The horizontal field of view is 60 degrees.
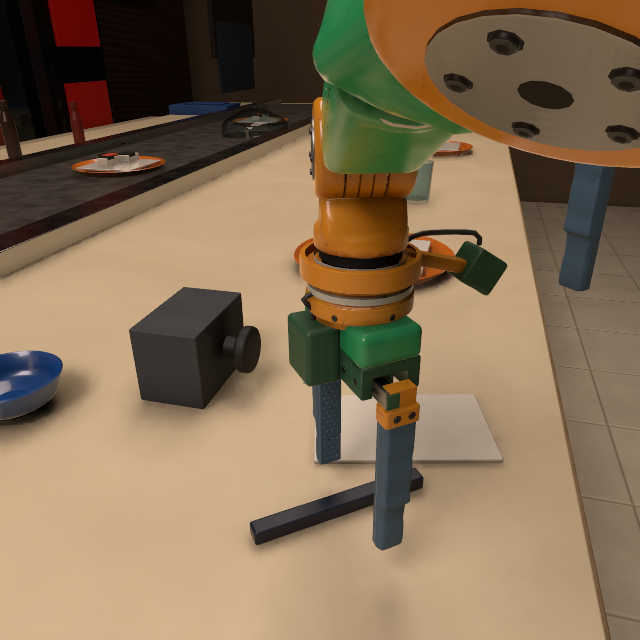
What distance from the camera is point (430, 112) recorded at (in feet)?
0.48

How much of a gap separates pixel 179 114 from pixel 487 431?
304.9cm

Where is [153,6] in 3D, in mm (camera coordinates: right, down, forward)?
(-1267, -2386, 4232)

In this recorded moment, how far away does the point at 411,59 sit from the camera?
10.4 cm

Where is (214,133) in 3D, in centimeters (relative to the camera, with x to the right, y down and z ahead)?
(-44.2, -78.2, 233.1)

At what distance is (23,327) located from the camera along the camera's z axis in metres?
0.71

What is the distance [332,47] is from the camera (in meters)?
0.14

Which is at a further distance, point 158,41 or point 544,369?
point 158,41

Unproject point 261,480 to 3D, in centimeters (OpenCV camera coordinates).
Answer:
(-4.8, 13.1, 45.3)

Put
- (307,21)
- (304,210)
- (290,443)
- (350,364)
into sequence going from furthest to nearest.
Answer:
(307,21), (304,210), (290,443), (350,364)

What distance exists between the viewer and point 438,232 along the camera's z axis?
0.33 metres

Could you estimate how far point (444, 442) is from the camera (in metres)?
0.49

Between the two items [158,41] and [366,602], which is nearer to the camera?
[366,602]

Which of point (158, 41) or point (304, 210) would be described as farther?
point (158, 41)

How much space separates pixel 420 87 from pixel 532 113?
2.3 cm

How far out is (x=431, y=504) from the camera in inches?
16.82

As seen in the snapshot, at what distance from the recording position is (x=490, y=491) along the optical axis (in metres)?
0.44

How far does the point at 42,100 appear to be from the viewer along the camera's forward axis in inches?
115.67

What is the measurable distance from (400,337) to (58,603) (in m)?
0.28

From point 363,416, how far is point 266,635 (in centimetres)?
22.6

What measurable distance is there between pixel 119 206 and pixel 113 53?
3302 mm

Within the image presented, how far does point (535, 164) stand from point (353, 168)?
5048 mm

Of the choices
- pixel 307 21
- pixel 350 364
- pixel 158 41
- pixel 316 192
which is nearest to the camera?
pixel 316 192
